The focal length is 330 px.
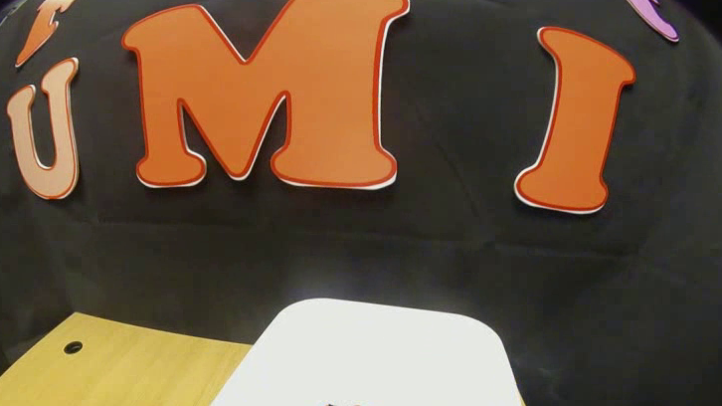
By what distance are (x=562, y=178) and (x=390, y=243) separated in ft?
0.82

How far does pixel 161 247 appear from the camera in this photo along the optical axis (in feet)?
1.43

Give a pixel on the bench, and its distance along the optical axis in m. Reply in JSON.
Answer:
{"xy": [97, 404], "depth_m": 0.313}

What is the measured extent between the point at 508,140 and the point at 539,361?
0.47 meters

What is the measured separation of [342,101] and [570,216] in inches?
13.15

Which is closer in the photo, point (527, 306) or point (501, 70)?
point (501, 70)

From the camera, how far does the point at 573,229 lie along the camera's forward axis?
37.6 centimetres

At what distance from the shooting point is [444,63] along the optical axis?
317 millimetres

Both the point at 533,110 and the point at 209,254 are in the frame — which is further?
the point at 209,254

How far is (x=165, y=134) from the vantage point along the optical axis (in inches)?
13.95

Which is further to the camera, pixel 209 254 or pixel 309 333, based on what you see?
pixel 209 254

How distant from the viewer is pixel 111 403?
0.33m

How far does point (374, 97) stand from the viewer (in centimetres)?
33.6

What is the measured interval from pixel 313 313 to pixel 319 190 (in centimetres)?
17.7

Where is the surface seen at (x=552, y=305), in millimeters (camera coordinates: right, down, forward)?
(320, 169, 427)

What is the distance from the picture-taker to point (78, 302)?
0.53m

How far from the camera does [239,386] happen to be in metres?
0.16

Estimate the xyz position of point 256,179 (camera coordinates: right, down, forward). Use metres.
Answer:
(-0.129, -0.037, 0.382)

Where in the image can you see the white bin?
(386,364)
